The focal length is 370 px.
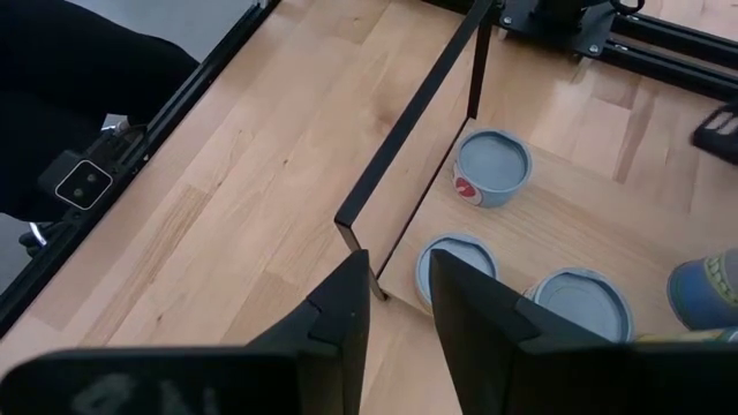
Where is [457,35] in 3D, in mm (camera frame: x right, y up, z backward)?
(59, 115, -245)

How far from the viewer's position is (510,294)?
75 mm

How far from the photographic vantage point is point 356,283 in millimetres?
79

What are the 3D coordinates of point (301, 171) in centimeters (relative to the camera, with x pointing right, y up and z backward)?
(-7.3, 4.0, -40.3)

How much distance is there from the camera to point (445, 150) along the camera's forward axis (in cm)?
40.7

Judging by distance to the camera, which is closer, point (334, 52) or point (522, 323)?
point (522, 323)

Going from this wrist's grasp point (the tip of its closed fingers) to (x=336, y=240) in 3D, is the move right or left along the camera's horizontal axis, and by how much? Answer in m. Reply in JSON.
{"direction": "left", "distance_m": 0.043}

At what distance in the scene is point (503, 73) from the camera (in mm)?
444

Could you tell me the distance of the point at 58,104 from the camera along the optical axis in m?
0.668

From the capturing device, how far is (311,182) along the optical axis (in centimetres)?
39.7

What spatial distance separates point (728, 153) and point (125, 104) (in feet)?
2.891

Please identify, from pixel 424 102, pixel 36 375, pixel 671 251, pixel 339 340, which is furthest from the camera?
pixel 671 251

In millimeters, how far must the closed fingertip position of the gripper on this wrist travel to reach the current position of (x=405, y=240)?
220

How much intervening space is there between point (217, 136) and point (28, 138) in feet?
1.318

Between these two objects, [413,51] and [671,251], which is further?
[413,51]

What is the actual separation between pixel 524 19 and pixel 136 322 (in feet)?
1.767

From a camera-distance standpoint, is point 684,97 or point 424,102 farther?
point 684,97

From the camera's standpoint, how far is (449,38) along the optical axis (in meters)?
0.469

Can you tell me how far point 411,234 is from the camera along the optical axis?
0.330 metres

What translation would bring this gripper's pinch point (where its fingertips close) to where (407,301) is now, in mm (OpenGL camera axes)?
(22, -59, -195)

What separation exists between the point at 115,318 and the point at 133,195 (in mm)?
130

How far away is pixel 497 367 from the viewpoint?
0.063m

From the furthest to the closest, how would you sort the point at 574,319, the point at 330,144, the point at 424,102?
the point at 330,144 > the point at 574,319 > the point at 424,102

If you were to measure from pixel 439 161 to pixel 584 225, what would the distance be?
0.496 ft

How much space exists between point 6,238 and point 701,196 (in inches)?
63.85

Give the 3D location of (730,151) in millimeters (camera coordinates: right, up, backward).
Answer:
(283, 44, -286)

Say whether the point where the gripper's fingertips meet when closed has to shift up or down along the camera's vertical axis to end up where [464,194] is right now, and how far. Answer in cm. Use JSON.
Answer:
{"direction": "up", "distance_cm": 3.1}
